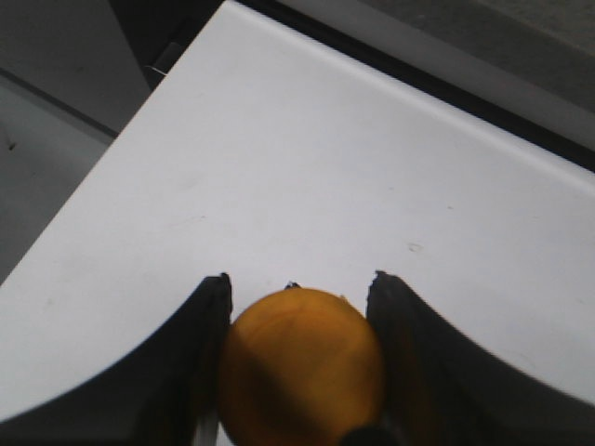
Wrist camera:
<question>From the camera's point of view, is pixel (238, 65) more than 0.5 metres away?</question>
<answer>no</answer>
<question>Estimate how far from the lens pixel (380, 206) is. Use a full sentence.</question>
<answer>Seen from the camera, pixel (380, 206) lies at a depth of 0.327 metres.</answer>
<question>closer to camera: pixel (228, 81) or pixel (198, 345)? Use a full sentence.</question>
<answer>In the depth comparison of pixel (228, 81) and pixel (198, 345), the closer one is pixel (198, 345).</answer>
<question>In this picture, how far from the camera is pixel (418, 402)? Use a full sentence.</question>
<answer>Measured from the camera, pixel (418, 402) is 0.086 metres away.</answer>
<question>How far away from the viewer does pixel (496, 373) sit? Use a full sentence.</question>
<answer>In this image, the depth of pixel (496, 373) is roughly 0.074 metres.</answer>
